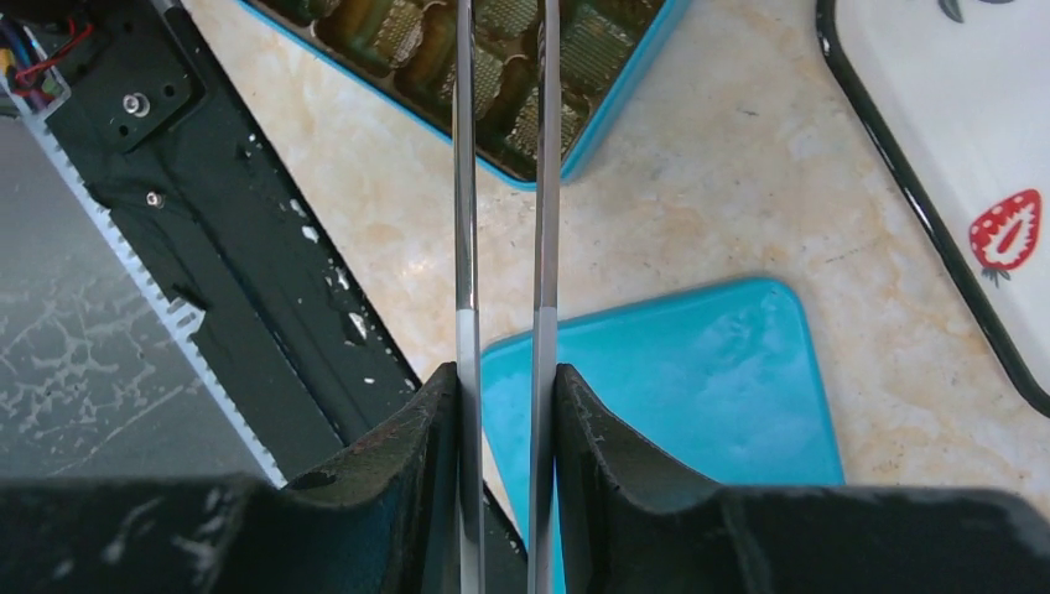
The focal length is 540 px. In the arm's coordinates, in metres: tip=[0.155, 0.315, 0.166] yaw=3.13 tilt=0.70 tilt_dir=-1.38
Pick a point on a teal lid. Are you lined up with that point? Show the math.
Teal lid: at (694, 371)
Where the gripper would land if it went straight down: (561, 287)
Gap right in the image ≈ 0.074 m
Gap up in the image ≈ -0.043 m
Image right, in the arm's axes = (cos(yaw), sin(yaw)) = (cos(3.13), sin(3.13)) = (-1.000, 0.012)
Image up, in the arm's axes = (-sin(yaw), cos(yaw)) = (-0.012, -1.000)
Move = gap right · image right + gap up · image up = 0.074 · (-1.000, 0.012) + (-0.043) · (-0.012, -1.000) = (-0.073, 0.044) m
Target = tip + move = (0.155, 0.315) + (-0.073, 0.044) = (0.082, 0.359) m
Distance to move = √((-0.073)² + 0.044²) = 0.085 m
Lined up (within 0.02 m)? 0.085 ≥ 0.02, so no
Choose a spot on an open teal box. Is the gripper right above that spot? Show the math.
Open teal box: at (612, 94)
Where the gripper would land if it went straight down: (561, 287)
Gap right in the image ≈ 0.025 m
Gap up in the image ≈ 0.089 m
Image right, in the arm's axes = (cos(yaw), sin(yaw)) = (cos(3.13), sin(3.13)) = (-1.000, 0.012)
Image up, in the arm's axes = (-sin(yaw), cos(yaw)) = (-0.012, -1.000)
Move = gap right · image right + gap up · image up = 0.025 · (-1.000, 0.012) + 0.089 · (-0.012, -1.000) = (-0.026, -0.089) m
Target = tip + move = (0.155, 0.315) + (-0.026, -0.089) = (0.129, 0.226) m
Distance to move = √((-0.026)² + (-0.089)²) = 0.093 m
Lined up (within 0.02 m)? 0.093 ≥ 0.02, so no
